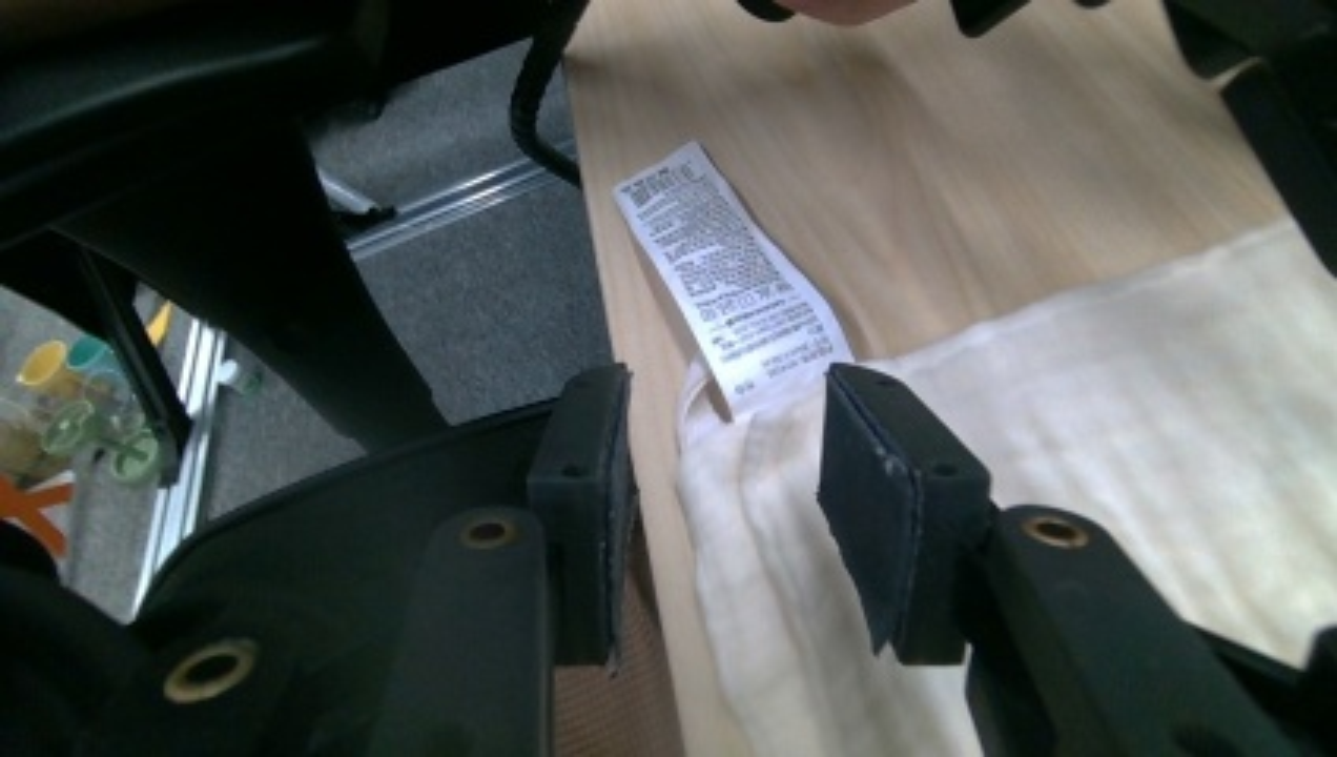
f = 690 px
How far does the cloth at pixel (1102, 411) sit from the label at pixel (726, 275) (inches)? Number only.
3.4
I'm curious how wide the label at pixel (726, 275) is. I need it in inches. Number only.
1.1
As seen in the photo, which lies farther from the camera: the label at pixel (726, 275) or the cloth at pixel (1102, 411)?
label
